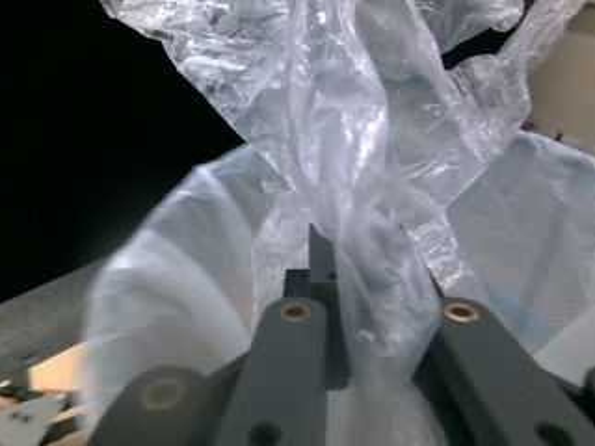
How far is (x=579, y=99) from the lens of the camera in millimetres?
1429

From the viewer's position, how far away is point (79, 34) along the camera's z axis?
1.780ft

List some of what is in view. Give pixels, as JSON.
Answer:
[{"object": "thin clear plastic liner", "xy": [361, 186]}]

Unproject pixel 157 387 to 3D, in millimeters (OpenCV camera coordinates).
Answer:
(-20, 24, 60)

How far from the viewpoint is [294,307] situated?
2.97 inches

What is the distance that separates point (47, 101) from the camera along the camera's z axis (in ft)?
1.878

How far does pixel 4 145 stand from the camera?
0.581 m

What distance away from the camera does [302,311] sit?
7.5cm

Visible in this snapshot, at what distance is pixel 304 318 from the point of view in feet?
0.237

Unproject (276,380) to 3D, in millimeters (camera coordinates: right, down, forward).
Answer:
(-3, 23, 58)

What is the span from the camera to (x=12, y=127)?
0.572 metres
